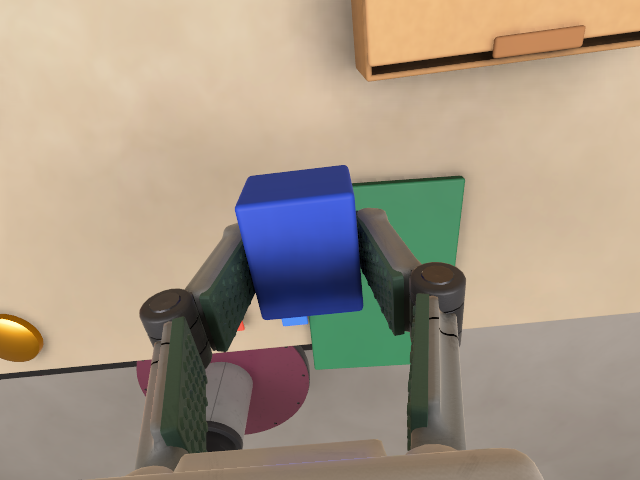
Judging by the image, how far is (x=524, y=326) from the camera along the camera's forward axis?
132.3 cm

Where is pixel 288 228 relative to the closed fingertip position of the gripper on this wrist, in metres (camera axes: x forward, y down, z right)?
(-0.028, -0.009, -0.006)

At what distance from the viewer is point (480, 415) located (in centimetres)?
155.1

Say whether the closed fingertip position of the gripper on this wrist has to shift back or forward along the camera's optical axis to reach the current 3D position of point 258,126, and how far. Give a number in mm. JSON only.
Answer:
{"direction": "forward", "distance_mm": 101}

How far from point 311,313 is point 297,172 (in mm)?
54

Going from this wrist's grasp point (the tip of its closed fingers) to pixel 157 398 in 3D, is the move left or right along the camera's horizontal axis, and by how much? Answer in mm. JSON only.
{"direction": "left", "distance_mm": 32}

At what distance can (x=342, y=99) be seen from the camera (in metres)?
0.25

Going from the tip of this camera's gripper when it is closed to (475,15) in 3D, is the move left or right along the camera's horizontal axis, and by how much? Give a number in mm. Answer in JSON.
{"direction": "right", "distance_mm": 74}

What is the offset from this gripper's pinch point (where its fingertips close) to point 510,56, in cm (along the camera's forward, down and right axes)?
(2.8, -9.3, 9.6)

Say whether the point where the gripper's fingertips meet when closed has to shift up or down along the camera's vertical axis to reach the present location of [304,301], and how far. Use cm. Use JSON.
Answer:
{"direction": "down", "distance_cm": 1.8}

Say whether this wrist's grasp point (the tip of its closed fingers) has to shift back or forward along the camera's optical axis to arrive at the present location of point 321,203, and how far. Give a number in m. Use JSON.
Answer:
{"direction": "back", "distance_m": 0.032}

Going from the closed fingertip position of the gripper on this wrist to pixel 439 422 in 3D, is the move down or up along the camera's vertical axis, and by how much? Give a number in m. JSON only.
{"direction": "down", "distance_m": 0.032}

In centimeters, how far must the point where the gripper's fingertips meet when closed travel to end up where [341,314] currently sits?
18.1

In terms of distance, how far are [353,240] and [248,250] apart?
37 millimetres

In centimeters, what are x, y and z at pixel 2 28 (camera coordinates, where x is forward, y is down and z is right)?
(23.0, -12.5, -18.8)

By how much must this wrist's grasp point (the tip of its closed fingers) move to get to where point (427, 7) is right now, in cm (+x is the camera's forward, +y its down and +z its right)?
(1.2, -10.7, 5.2)

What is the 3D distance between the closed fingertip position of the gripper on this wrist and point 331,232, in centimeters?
2.9

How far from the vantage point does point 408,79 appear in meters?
0.24

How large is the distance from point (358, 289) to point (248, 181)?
5.8 centimetres

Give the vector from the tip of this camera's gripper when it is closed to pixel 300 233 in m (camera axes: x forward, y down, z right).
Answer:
(-0.027, -0.007, -0.002)
